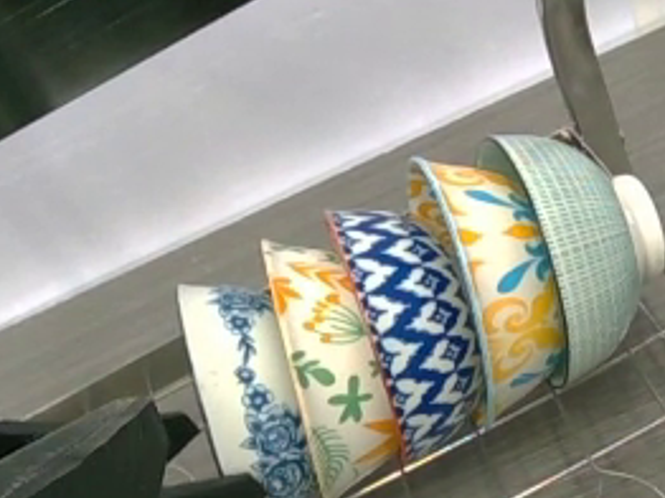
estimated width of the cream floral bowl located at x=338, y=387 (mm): 32
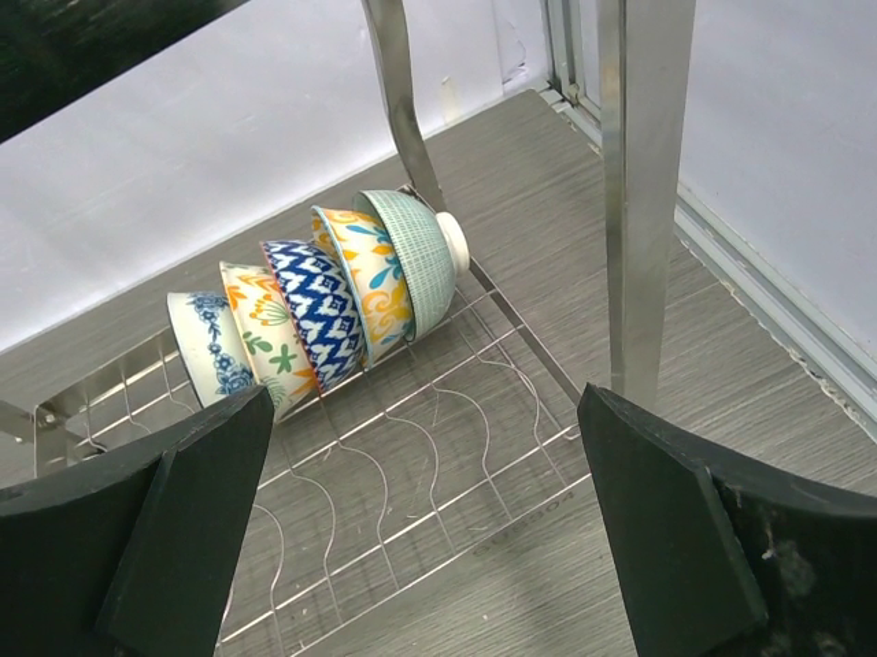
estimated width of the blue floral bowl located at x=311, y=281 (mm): 40
